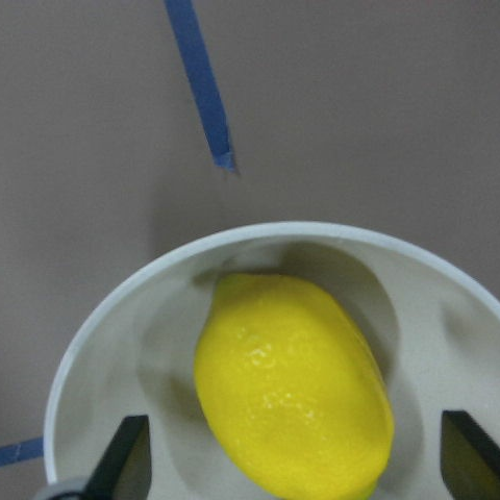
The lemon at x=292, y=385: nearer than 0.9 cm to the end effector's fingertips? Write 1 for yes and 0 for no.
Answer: 0
